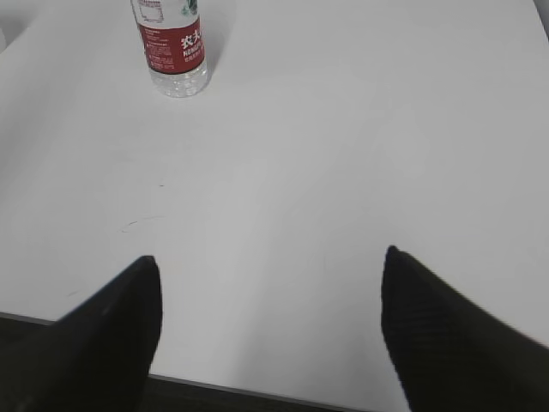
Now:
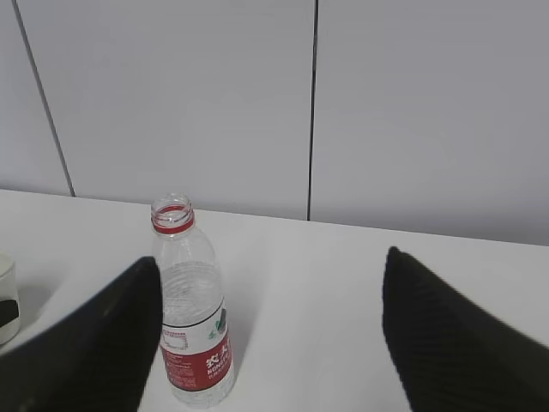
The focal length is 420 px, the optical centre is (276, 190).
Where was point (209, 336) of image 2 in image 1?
[182, 11]
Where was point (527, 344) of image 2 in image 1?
on the gripper
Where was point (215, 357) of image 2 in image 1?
[189, 39]
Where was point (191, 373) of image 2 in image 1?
[169, 53]
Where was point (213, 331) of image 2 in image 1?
[185, 7]
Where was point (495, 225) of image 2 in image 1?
out of view
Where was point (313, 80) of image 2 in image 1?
out of view
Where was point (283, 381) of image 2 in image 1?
[250, 81]
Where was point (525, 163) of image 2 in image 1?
out of view
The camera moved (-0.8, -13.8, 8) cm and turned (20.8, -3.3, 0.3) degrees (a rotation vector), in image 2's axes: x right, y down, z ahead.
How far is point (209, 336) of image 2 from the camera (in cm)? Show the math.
Match in image 1: (182, 11)
Lens distortion: small
With the camera's turn undone = (182, 11) rotated by (-20.8, 3.3, -0.3) degrees = (213, 175)
Disparity in y = 175 - 336 = -161 px
Pixels from centre = 175 - 190 = -15 px
Depth = (focal length * move down - pixels from centre * move ahead) / disparity = (420 * (-13.8) - (-15) * 8) / (-161) = (-5796 - (-120)) / (-161) = -5676 / (-161) = 35.3 cm
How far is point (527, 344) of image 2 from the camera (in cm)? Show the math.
Match in image 1: it moves with the camera, so can't triangulate
Depth by eye ~ 7.5 cm
